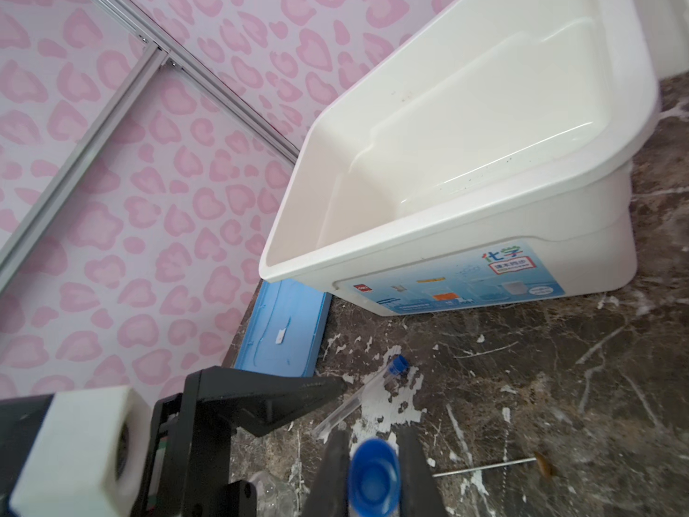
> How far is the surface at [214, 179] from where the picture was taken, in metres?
I'd say 0.80 metres.
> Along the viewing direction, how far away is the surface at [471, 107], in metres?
The surface at [471, 107] sits about 0.34 metres away.
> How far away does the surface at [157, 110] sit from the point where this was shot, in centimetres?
Depth: 73 centimetres.
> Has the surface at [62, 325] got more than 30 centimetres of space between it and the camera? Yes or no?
Yes
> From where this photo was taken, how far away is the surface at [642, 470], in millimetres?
Its depth is about 183 millimetres.
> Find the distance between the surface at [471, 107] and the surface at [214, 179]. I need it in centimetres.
Close to 65 centimetres.
